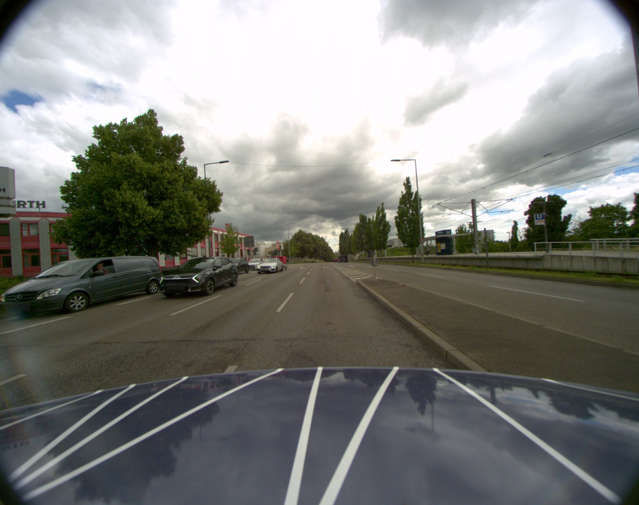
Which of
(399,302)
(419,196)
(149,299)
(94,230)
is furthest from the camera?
(419,196)

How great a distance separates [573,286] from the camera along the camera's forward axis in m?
9.02

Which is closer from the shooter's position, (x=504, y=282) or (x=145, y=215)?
(x=504, y=282)

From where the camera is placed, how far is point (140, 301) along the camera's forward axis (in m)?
9.21

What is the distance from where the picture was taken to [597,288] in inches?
329

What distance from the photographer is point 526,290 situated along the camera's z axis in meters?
8.52

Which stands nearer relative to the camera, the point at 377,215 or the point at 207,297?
the point at 207,297

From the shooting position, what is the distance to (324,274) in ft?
61.7

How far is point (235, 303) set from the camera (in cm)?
810

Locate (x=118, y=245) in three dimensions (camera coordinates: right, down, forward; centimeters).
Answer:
(-1198, -57, 1329)

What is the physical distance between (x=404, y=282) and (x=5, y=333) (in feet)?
46.2

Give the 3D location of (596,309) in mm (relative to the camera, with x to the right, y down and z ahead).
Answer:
(7237, 1424, 5889)

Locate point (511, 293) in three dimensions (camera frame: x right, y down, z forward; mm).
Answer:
(6939, 1396, 8178)

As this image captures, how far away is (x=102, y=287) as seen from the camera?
26.9ft

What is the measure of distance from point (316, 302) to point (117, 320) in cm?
587

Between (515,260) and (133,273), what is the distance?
2644 centimetres

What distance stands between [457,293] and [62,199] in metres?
23.9

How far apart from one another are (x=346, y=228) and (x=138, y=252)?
64704 mm

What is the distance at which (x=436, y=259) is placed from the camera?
102 ft

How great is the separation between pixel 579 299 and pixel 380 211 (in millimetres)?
31229

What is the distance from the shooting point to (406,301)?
6.80m

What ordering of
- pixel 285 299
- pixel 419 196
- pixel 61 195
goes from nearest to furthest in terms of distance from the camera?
pixel 285 299 < pixel 61 195 < pixel 419 196

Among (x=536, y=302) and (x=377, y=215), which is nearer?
(x=536, y=302)
